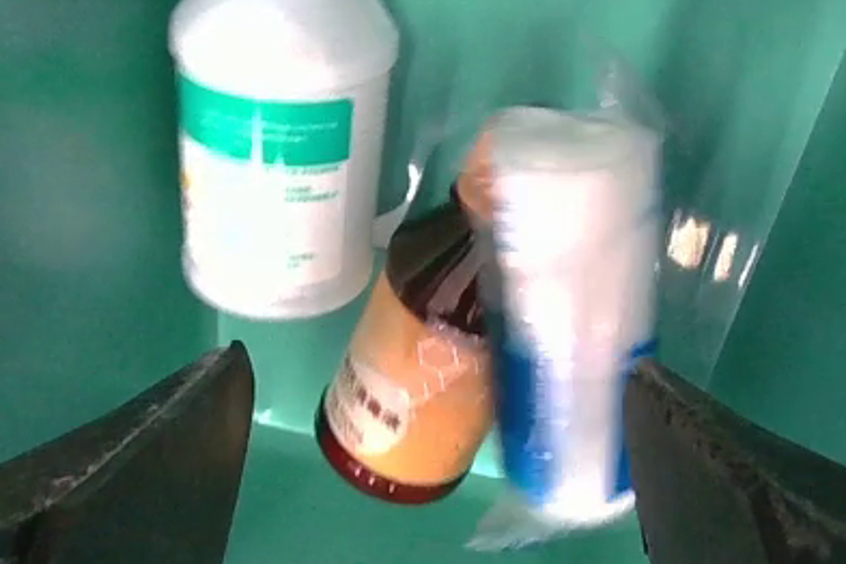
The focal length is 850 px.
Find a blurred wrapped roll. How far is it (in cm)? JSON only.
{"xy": [569, 319], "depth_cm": 14.4}
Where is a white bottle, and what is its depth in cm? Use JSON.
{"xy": [283, 82], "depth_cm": 15.9}
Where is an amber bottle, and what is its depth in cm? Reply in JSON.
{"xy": [405, 384], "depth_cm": 18.7}
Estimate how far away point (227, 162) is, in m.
0.167
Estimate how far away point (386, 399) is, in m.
0.192
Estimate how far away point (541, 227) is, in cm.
13.8
